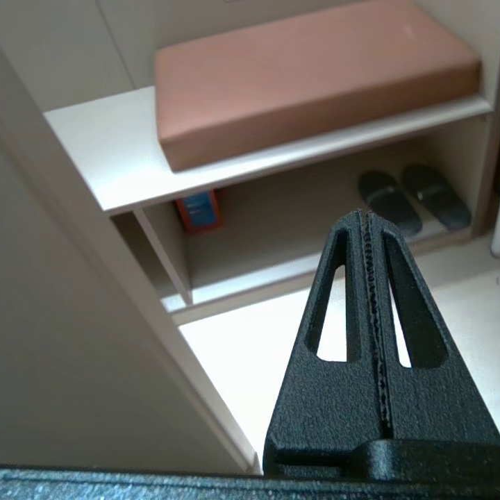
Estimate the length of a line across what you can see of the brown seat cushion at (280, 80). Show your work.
Real span: about 67.5 cm
Opposite edges: (157, 113), (454, 35)
Span in pixels = sqrt((454 - 157)^2 + (113 - 35)^2) = 307 px
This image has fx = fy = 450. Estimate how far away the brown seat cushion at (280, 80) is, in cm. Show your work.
Distance = focal length * real span / span in pixels = 450 * 67.5 / 307 = 98.9 cm
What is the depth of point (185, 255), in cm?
125.2
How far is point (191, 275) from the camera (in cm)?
122.6
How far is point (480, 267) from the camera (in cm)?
121.4
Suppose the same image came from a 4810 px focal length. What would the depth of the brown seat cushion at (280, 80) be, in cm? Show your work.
Distance = focal length * real span / span in pixels = 4810 * 67.5 / 307 = 1057.6 cm
